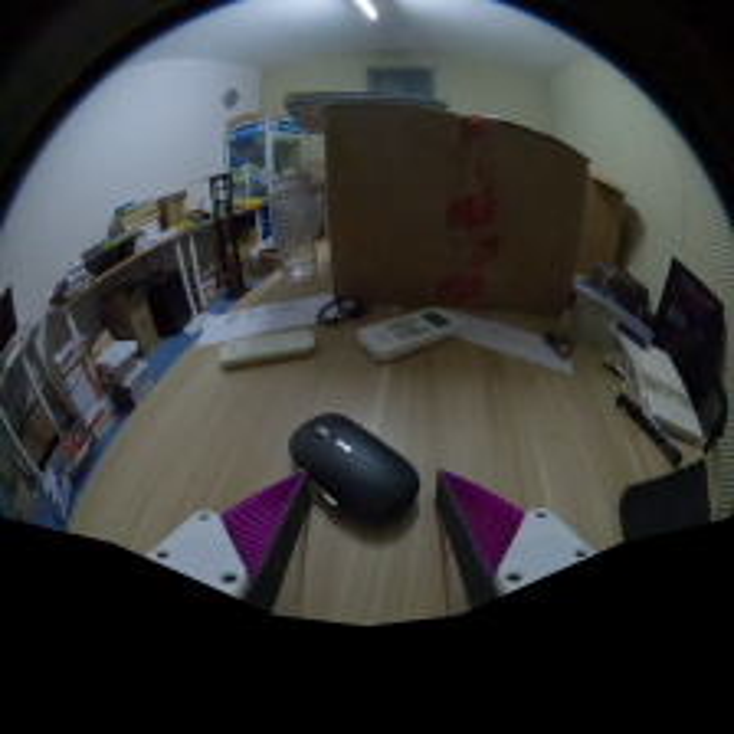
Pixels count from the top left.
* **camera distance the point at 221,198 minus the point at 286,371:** 169.1cm
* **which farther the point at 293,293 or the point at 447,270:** the point at 293,293
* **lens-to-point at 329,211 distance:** 34.6cm
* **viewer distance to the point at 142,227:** 149.1cm
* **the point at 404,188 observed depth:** 31.9cm
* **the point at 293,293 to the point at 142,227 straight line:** 215.7cm
